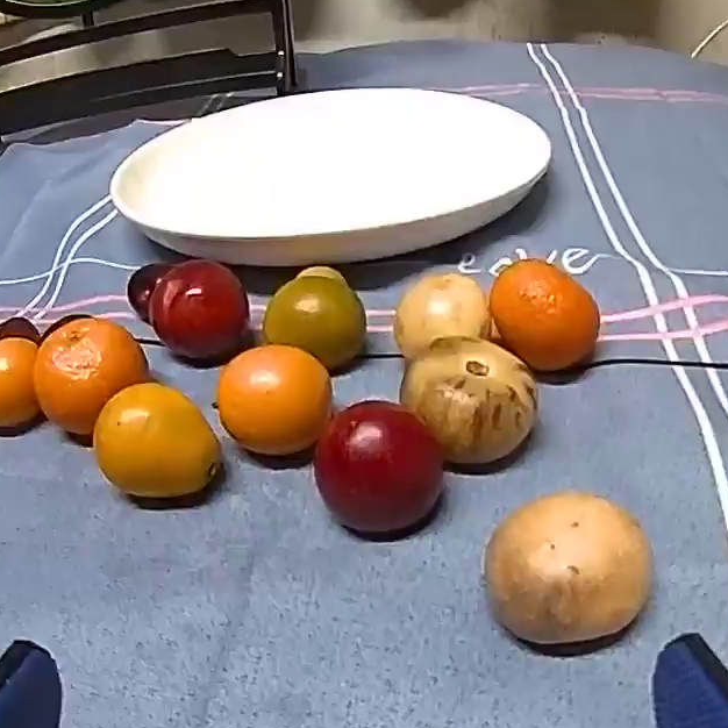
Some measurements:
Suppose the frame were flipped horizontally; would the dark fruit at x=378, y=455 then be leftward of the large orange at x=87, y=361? yes
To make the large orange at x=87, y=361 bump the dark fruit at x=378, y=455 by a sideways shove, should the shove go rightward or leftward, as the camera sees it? rightward
